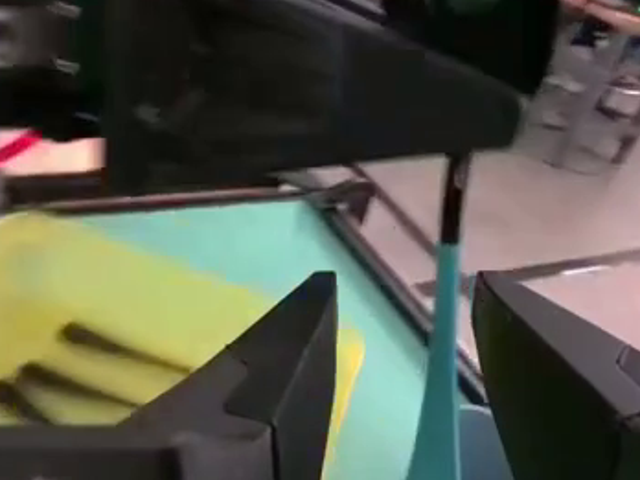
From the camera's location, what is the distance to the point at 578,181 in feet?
9.738

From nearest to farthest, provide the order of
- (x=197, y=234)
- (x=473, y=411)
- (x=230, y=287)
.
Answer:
(x=473, y=411) < (x=230, y=287) < (x=197, y=234)

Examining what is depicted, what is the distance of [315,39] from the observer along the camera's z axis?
0.364ft

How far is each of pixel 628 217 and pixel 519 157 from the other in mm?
613

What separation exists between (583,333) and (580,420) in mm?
13

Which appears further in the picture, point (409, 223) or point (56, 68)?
point (409, 223)

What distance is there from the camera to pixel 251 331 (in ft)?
0.264

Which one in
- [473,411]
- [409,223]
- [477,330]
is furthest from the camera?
[409,223]

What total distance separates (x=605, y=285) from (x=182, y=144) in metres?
2.396

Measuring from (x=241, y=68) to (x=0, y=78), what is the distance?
0.044 metres

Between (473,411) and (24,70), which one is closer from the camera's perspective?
(24,70)

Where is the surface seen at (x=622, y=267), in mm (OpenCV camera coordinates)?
(1241, 114, 2369)

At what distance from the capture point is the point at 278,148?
0.120 meters

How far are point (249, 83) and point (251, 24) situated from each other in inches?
0.45

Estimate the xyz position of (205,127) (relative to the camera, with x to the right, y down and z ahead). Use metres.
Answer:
(-0.023, -0.023, 0.123)

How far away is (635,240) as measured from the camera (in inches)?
101.24

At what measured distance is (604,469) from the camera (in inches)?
2.55

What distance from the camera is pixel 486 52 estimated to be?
0.123m

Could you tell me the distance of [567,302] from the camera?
207.3cm

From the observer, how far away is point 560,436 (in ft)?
0.246

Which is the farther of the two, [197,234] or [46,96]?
[197,234]

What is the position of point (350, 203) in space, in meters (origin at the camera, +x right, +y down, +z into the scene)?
(0.032, -0.038, 0.613)

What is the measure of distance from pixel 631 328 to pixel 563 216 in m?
0.695
